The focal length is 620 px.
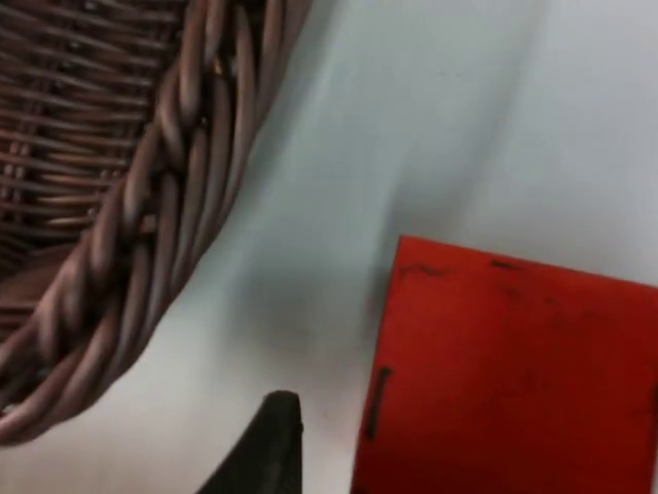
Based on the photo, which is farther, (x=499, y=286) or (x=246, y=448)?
(x=499, y=286)

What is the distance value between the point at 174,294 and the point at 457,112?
0.329ft

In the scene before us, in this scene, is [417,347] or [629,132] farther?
[629,132]

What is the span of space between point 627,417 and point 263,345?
3.40 inches

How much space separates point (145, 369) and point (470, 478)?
9.0 centimetres

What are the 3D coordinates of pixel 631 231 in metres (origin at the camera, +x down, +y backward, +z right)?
(-0.009, -0.159, 0.077)

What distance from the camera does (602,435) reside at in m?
0.106

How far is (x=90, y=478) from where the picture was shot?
0.520 feet

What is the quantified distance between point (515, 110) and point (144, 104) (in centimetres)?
9.6

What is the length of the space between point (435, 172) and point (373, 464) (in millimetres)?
85

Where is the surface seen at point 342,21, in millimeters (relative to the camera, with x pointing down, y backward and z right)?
(-67, -174, 4)

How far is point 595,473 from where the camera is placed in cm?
10.5

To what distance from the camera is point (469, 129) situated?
6.57 inches

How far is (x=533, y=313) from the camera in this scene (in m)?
0.111

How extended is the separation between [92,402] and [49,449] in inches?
2.94

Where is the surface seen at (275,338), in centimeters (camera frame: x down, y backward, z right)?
(1.9, -16.1, -1.4)

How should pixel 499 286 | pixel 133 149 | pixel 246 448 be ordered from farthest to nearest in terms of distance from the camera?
1. pixel 133 149
2. pixel 499 286
3. pixel 246 448

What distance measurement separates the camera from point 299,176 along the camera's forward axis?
0.551 feet

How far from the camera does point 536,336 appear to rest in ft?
0.360

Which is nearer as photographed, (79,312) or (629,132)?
(79,312)

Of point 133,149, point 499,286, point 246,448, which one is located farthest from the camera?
point 133,149

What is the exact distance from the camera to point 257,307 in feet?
0.534

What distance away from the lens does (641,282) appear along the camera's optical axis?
0.157 metres
